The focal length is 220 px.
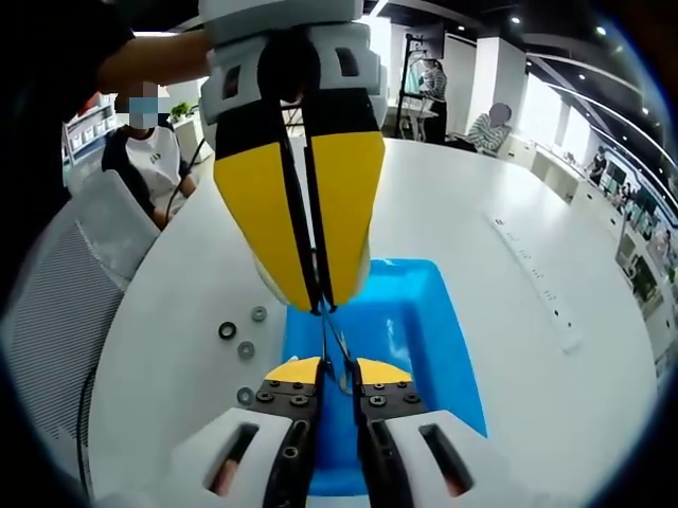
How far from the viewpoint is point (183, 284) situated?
0.22m

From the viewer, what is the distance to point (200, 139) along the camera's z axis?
2.49 metres

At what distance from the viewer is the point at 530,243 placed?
0.975 ft

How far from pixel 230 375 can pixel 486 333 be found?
24.8 centimetres

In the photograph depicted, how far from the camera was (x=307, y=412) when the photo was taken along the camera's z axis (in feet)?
0.20

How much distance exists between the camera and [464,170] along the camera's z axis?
1.686 feet

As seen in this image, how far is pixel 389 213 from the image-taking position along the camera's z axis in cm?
33.2

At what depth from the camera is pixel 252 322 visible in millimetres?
195

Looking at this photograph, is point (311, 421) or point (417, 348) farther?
point (417, 348)

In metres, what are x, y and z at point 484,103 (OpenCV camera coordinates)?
(2.523, -2.729, 2.593)

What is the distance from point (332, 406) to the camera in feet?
0.46

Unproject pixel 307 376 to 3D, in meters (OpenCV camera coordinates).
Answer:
(-0.015, 0.052, 0.088)

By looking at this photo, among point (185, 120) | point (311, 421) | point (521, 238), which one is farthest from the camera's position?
point (185, 120)

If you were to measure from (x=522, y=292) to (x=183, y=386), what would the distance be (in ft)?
1.30

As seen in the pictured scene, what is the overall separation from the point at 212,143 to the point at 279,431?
95mm

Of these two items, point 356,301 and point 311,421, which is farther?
point 356,301

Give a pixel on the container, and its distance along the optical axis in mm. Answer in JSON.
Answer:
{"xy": [425, 327], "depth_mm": 182}

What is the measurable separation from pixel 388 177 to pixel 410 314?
0.32 metres
